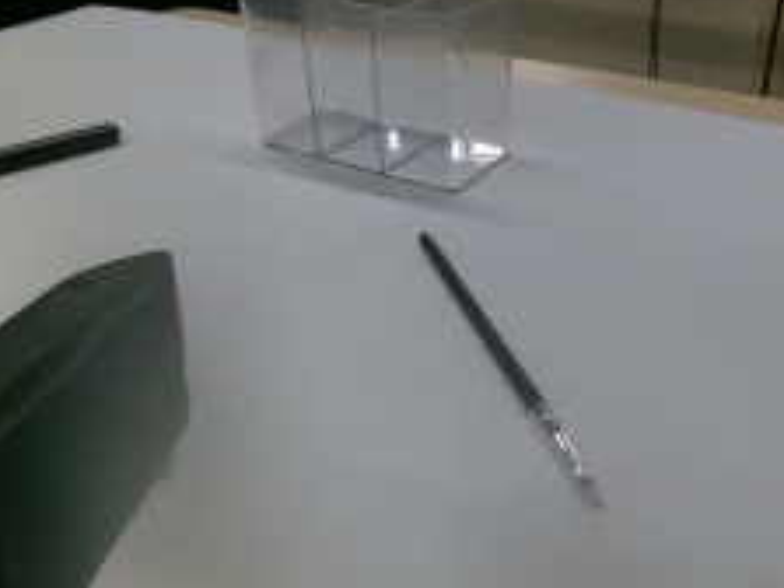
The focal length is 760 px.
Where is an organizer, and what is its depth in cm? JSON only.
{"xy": [376, 15], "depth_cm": 33.3}
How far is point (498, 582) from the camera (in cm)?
18.3
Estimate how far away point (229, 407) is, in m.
0.236
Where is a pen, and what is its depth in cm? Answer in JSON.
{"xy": [530, 397], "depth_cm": 23.4}
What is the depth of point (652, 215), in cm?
34.0
